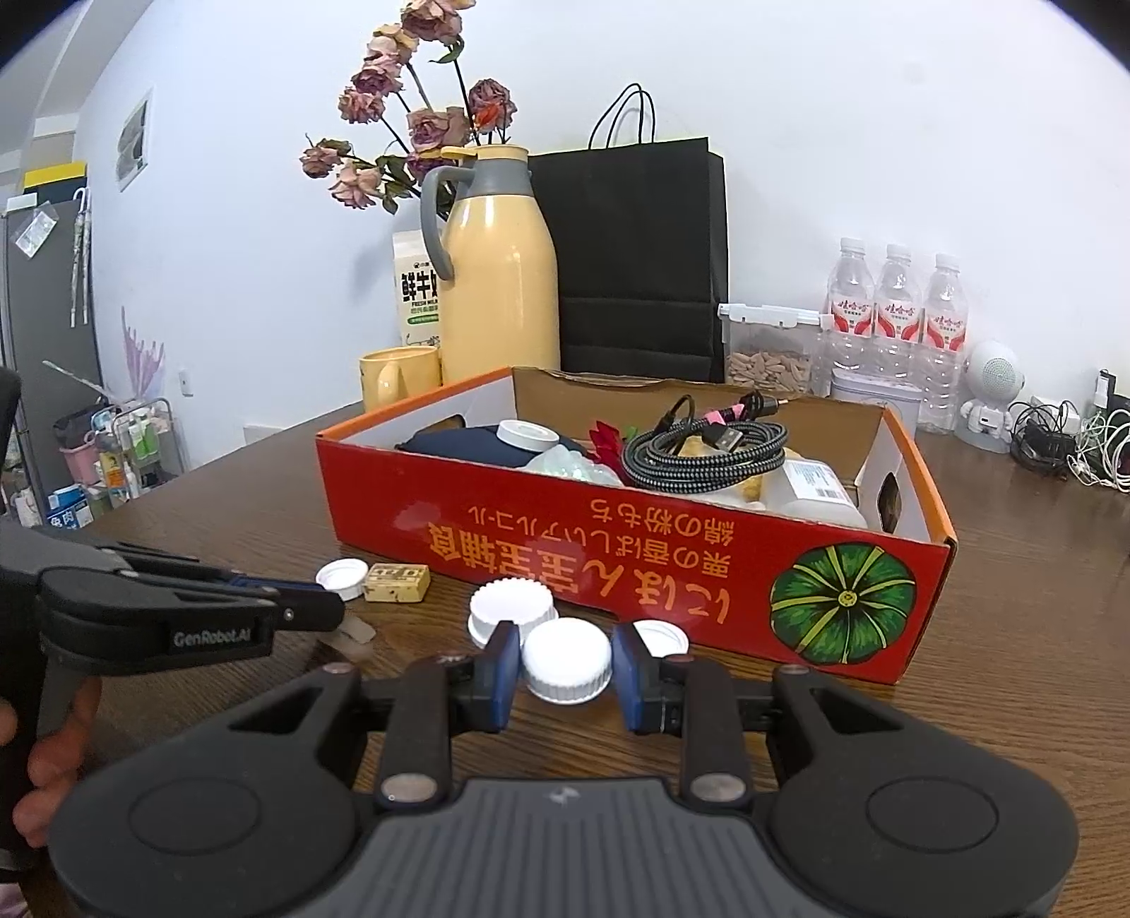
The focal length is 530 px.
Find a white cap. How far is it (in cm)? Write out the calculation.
Position in the image: (520, 600)
Endpoints: (469, 616), (554, 606)
Size in the image = √((554 - 469)² + (616 - 606)²) = 86 px
Actual size ≈ 3.7 cm
Depth = focal length × actual size / size in the image = 530 × 3.7 / 86 = 22.8 cm
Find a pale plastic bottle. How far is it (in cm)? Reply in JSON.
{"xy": [947, 307], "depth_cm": 47.5}
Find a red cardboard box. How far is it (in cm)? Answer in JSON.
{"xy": [841, 600], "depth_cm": 18.2}
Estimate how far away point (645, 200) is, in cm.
53.4
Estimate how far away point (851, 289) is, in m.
0.536
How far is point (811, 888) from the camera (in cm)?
3.7
